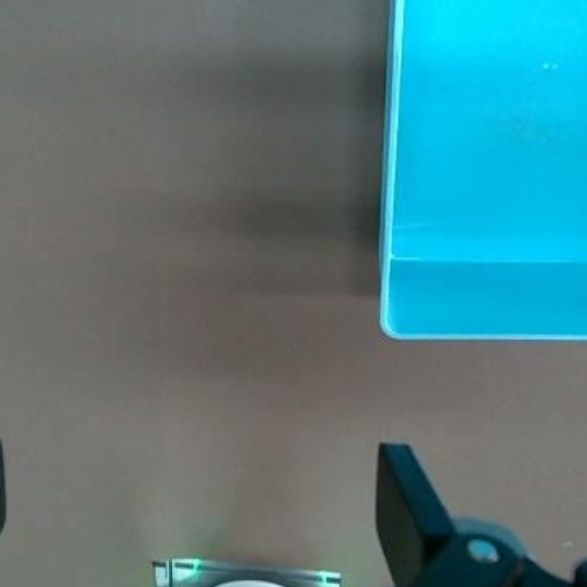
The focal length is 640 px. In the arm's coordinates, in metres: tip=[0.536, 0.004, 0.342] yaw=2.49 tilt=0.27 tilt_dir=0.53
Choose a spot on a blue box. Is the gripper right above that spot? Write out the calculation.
Blue box: at (571, 153)
Going straight down, the gripper lands at: (266, 147)
Error right in the picture ≈ 0.223 m
Error up in the picture ≈ -0.001 m
Picture right, in the arm's axes = (cos(yaw), sin(yaw)) = (cos(2.49), sin(2.49)) = (-0.795, 0.606)
Picture up, in the arm's axes = (-sin(yaw), cos(yaw)) = (-0.606, -0.795)
Move = error right × picture right + error up × picture up = 0.223 × (-0.795, 0.606) + (-0.001) × (-0.606, -0.795) = (-0.177, 0.136) m
New position = tip + move = (0.536, 0.004) + (-0.177, 0.136) = (0.359, 0.140) m
Distance to move = √((-0.177)² + 0.136²) = 0.223 m
Lined up (within 0.02 m)? 0.223 ≥ 0.02, so no
